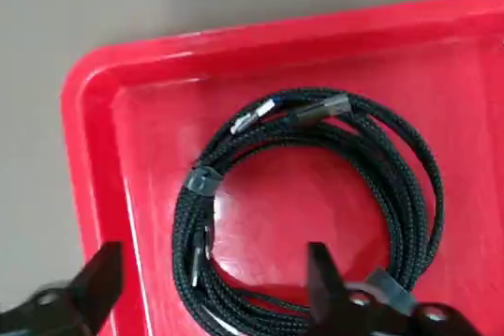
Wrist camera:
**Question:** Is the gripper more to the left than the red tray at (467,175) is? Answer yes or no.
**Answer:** yes

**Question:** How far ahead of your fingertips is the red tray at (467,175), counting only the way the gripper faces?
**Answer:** about 0.11 m

